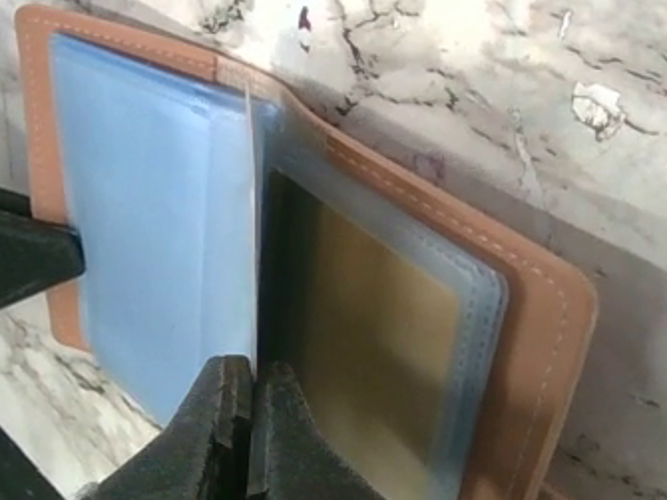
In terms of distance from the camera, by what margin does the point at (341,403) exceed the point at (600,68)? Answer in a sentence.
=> The camera's distance to the point at (341,403) is greater than its distance to the point at (600,68) by 0.046 m.
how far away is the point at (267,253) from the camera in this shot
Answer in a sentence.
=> Looking through the camera, the point at (267,253) is about 0.180 m away.
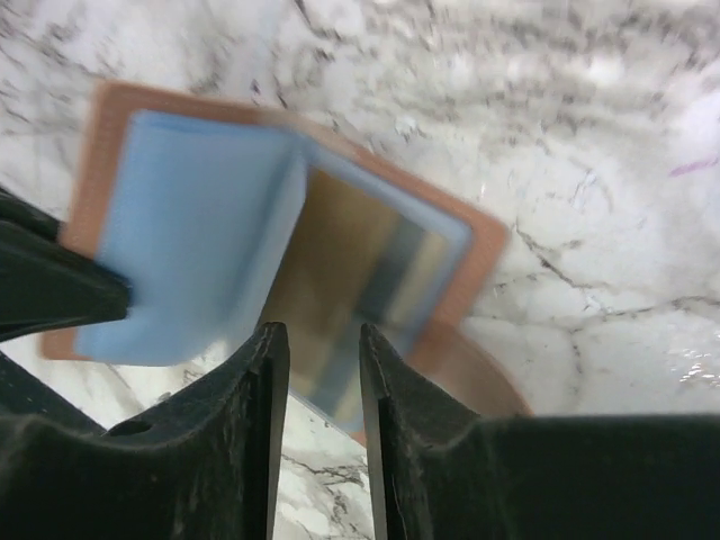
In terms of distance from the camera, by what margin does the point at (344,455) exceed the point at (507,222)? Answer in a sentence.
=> The camera's distance to the point at (344,455) is greater than its distance to the point at (507,222) by 0.050 m.
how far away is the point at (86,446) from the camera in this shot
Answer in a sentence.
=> Looking through the camera, the point at (86,446) is about 0.039 m away.
